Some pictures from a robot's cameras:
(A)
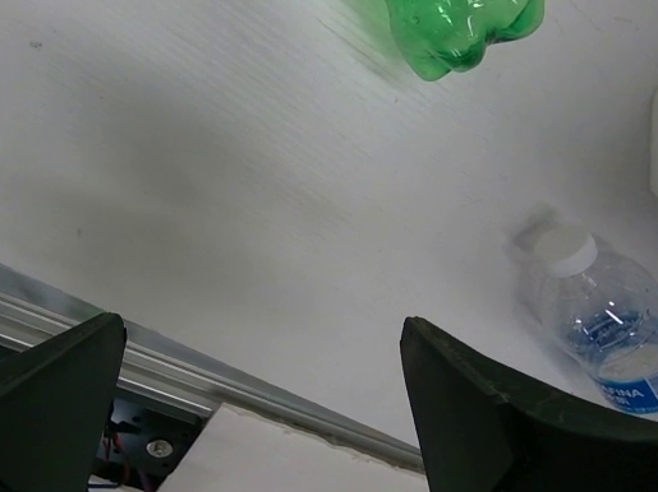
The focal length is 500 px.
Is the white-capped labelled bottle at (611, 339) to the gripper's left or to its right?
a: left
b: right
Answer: b
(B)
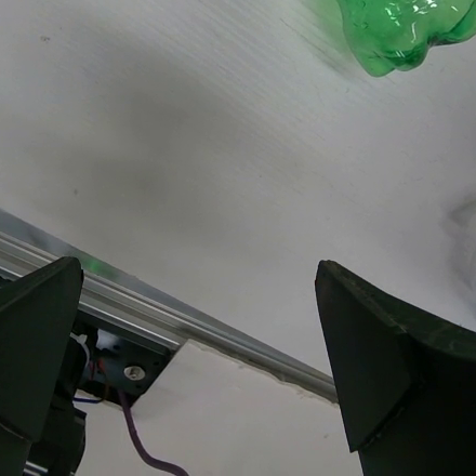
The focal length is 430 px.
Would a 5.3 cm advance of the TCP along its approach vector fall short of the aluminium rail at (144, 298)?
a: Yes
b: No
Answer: a
